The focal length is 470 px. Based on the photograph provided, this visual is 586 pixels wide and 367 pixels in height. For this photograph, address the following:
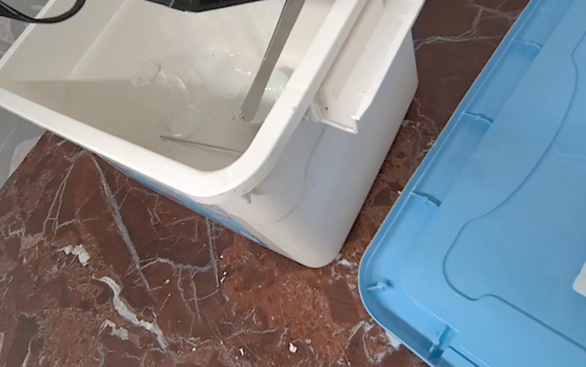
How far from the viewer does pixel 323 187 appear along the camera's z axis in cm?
31.3

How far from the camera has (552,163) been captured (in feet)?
1.138

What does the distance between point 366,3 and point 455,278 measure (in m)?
0.182

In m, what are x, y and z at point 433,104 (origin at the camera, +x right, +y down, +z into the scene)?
(0.117, -0.064, 0.412)

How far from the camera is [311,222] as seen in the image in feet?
1.042

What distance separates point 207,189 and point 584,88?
29.4cm

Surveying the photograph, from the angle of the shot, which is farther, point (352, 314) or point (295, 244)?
point (352, 314)

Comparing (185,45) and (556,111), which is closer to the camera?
(556,111)

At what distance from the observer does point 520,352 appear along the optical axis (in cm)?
30.4

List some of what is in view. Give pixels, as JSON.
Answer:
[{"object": "thin grey rod", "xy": [278, 44]}]

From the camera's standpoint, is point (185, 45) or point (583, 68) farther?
point (185, 45)

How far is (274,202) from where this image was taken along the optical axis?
0.272 metres

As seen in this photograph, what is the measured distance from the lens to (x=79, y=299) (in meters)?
0.462

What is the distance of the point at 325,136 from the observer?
29.0 cm

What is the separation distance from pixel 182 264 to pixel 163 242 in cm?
3.6

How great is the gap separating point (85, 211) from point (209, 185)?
0.353 m

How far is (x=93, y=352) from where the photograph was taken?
42.6 centimetres

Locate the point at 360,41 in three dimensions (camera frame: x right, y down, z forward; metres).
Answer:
(0.036, -0.075, 0.263)
